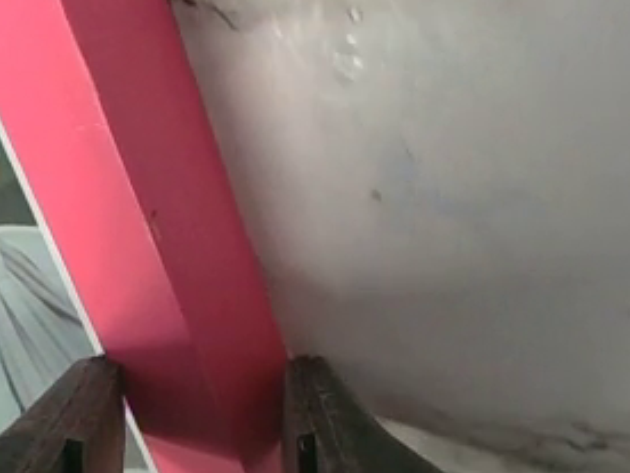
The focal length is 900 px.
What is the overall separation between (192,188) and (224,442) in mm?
39

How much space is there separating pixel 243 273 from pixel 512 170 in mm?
46

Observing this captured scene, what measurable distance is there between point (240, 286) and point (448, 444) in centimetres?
4.2

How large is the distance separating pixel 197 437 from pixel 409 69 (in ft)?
0.21

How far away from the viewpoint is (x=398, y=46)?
11.3 cm

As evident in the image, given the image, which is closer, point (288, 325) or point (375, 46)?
point (375, 46)

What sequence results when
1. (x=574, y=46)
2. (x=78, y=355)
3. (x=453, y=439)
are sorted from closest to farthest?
1. (x=574, y=46)
2. (x=453, y=439)
3. (x=78, y=355)

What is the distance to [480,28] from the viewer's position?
0.352 ft

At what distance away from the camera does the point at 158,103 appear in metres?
0.12

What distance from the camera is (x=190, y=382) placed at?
0.434 feet

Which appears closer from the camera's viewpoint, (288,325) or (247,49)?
(247,49)

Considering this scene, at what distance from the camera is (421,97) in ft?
0.38

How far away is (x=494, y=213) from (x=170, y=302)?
1.79 inches

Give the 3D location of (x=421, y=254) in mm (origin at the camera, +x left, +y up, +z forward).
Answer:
(-15, -3, 128)

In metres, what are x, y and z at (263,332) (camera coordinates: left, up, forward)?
(0.008, -0.015, 0.144)

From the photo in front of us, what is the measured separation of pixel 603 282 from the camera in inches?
4.61

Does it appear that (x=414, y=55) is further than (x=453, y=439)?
No

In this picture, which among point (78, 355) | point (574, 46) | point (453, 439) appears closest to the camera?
point (574, 46)

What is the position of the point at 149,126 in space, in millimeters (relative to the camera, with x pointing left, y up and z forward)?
(22, 15, 119)

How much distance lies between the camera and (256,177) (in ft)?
0.44

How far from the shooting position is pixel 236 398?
0.14 metres

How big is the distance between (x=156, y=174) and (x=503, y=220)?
1.82 inches

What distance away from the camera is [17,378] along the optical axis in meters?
0.19
